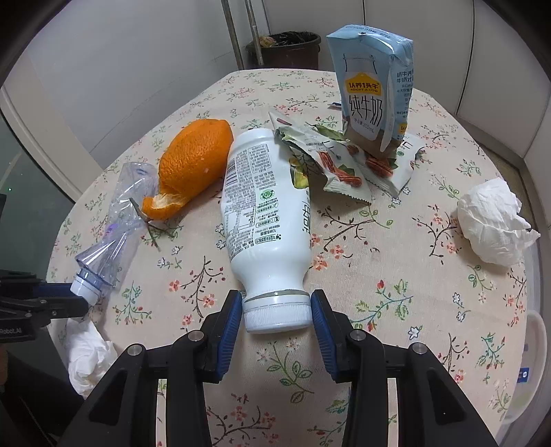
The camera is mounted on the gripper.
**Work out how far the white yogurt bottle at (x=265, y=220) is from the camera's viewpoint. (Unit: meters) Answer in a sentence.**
The z-distance from the camera to the white yogurt bottle at (x=265, y=220) is 0.125 m.

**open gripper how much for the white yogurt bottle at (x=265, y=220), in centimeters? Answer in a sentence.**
A grasp on the white yogurt bottle at (x=265, y=220) requires a jaw opening of about 5.6 cm.

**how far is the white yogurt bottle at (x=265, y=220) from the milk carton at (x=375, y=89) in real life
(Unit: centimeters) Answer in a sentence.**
Taking depth into account, the milk carton at (x=375, y=89) and the white yogurt bottle at (x=265, y=220) are 12.2 cm apart.

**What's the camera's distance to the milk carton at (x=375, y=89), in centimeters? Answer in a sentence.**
The estimated depth of the milk carton at (x=375, y=89) from the camera is 10.8 cm.

